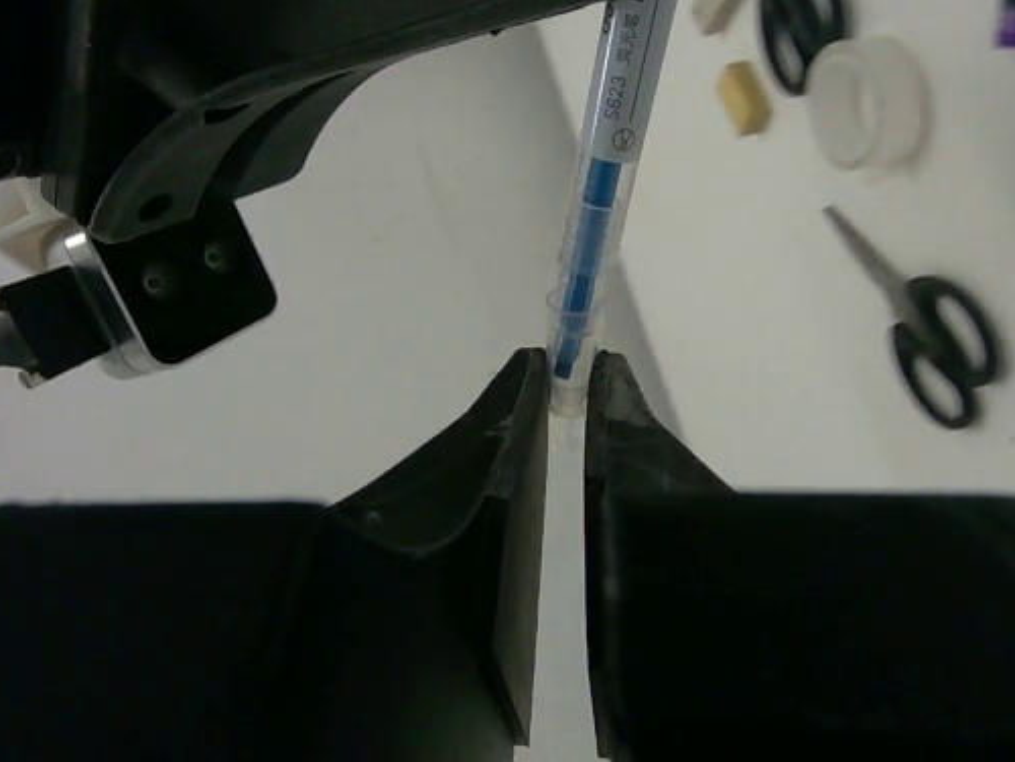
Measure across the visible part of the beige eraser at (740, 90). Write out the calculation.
Real size: about 3.7 cm
Opposite edges: (728, 65), (760, 131)
Size in the image = sqrt((760 - 728)^2 + (131 - 65)^2) = 73 px
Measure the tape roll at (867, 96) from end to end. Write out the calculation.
Real size: about 4.8 cm
Opposite edges: (867, 39), (867, 167)
Size in the image = 167 - 39 = 128 px
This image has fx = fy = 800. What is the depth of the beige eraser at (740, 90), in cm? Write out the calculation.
Depth = focal length * real size / size in the image = 800 * 3.7 / 73 = 40.5 cm
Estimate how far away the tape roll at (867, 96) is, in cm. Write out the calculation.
Depth = focal length * real size / size in the image = 800 * 4.8 / 128 = 30.0 cm
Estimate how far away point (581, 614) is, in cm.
67.5
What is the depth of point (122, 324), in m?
0.186
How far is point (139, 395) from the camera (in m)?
0.710
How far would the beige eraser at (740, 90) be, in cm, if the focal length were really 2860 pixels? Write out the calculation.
Depth = focal length * real size / size in the image = 2860 * 3.7 / 73 = 145.0 cm
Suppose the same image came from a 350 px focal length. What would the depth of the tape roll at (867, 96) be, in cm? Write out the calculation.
Depth = focal length * real size / size in the image = 350 * 4.8 / 128 = 13.1 cm
